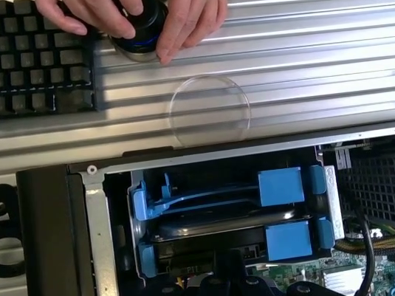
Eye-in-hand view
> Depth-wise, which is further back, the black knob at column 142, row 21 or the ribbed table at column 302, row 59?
The farther one is the ribbed table.
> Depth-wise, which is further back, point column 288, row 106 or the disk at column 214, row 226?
The farther one is point column 288, row 106.
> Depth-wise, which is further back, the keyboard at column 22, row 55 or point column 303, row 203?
The farther one is the keyboard at column 22, row 55.
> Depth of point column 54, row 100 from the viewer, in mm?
It's 303 mm away.
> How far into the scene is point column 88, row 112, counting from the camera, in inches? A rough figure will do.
I'd say 13 in.
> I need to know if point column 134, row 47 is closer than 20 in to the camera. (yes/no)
yes
